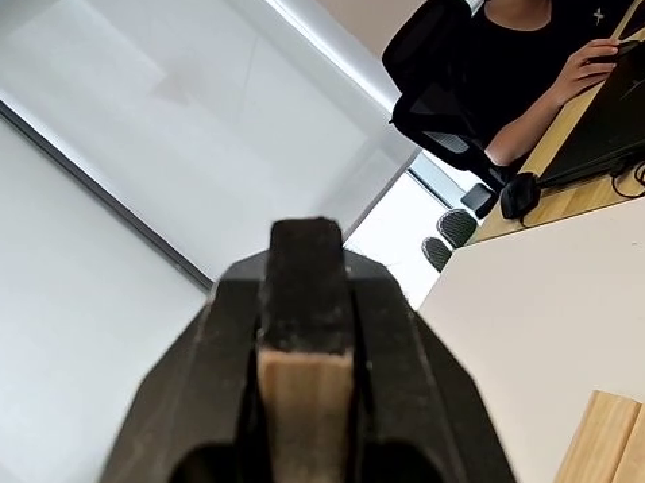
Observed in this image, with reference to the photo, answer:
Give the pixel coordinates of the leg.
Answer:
[305,424]

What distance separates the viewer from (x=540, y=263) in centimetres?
50.8

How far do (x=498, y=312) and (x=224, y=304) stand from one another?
19.42 inches

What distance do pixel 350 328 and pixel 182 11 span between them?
1992mm

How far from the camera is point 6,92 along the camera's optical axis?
1.458 meters

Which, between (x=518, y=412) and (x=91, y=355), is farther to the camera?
(x=91, y=355)

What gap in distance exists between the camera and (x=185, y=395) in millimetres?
60

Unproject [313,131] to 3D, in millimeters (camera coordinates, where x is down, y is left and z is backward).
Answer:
(-484, 40, -1791)

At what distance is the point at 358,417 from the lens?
0.211ft

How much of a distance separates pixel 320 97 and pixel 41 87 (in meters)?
1.097

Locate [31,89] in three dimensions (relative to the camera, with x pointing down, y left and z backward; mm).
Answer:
(-566, 1085, -1483)

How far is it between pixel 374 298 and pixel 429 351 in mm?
13

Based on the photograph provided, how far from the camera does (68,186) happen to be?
1460 millimetres

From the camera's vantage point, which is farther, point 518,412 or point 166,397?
point 518,412

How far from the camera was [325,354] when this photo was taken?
0.203 feet

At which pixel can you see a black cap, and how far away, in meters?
(305, 277), 0.075 meters

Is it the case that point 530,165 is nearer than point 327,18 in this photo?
Yes

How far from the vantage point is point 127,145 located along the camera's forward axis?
5.078 ft

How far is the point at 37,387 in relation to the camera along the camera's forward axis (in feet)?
4.405
